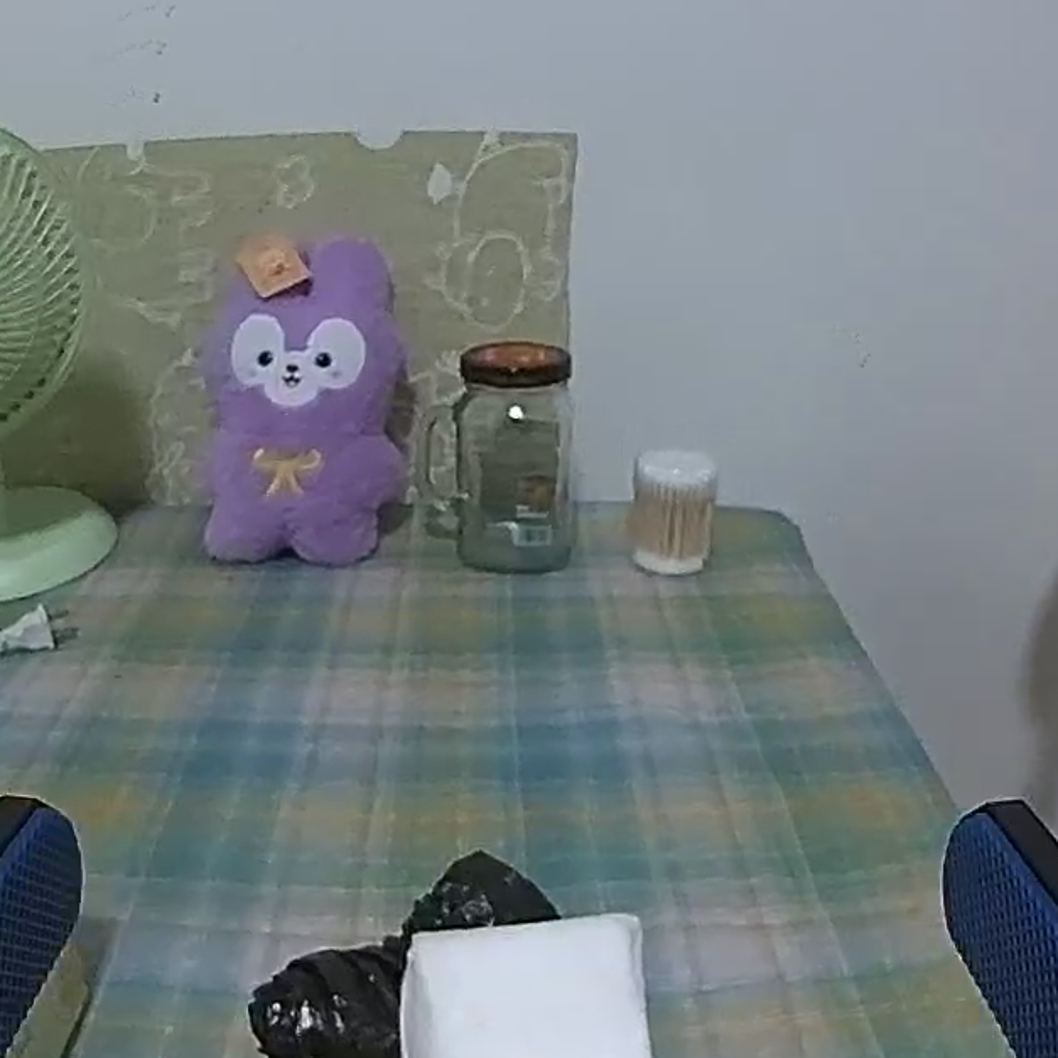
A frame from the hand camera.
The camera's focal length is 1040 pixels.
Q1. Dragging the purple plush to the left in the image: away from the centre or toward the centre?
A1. away from the centre

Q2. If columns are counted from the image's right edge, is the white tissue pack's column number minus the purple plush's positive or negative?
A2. negative

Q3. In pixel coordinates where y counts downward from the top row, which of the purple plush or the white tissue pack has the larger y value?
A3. the white tissue pack

